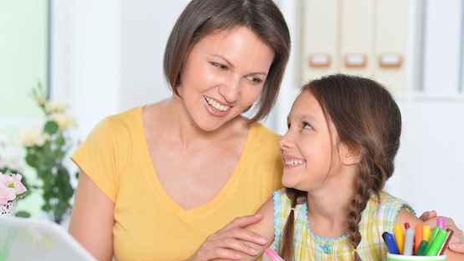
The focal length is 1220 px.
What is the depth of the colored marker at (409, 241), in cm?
162.6
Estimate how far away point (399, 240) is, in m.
1.659
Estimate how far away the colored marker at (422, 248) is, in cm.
163.0
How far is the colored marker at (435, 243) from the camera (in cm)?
162.6
